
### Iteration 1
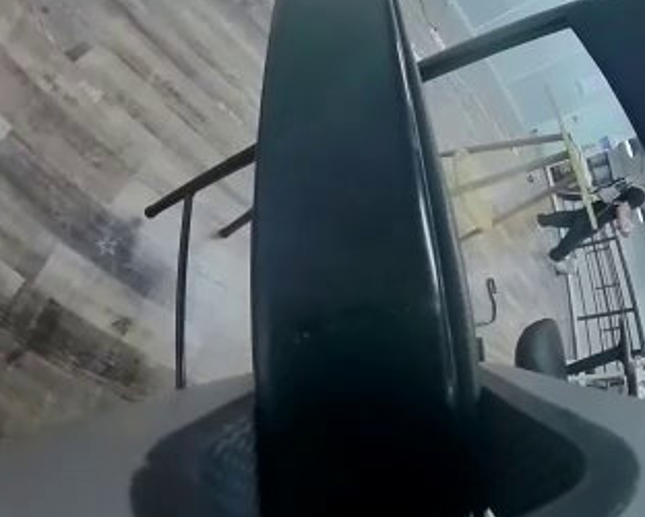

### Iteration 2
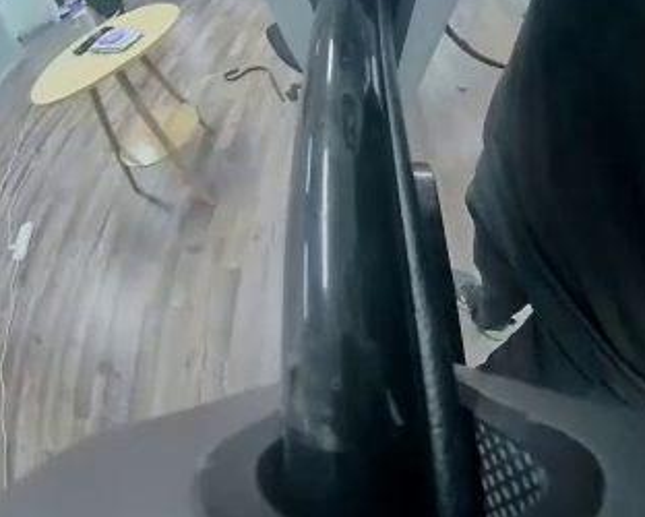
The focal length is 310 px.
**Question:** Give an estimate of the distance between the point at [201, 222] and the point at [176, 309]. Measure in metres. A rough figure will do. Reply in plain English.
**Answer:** Around 0.4 meters.

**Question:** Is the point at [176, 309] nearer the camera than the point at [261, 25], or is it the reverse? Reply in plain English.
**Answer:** It looks like the point at [176, 309] is nearer.

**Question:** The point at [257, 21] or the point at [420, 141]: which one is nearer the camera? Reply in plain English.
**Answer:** The point at [420, 141] is closer to the camera.

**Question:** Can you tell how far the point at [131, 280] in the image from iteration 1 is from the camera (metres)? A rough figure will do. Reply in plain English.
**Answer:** The camera is 0.6 meters from the point at [131, 280] in the image from iteration 1.

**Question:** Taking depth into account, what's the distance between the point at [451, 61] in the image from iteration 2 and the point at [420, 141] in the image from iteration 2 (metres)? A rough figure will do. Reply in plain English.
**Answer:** Best guess: 0.7 meters.

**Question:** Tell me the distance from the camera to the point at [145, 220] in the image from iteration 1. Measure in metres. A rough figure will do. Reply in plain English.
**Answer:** 0.6 meters, roughly.

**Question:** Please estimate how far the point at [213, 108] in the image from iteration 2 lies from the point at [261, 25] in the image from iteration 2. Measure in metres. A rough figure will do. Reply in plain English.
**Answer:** approx 1.1 meters

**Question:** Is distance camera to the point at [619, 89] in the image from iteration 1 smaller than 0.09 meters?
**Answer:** no

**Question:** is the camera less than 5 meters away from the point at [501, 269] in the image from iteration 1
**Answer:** yes

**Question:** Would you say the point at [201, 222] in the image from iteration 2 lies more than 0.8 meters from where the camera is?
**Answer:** yes

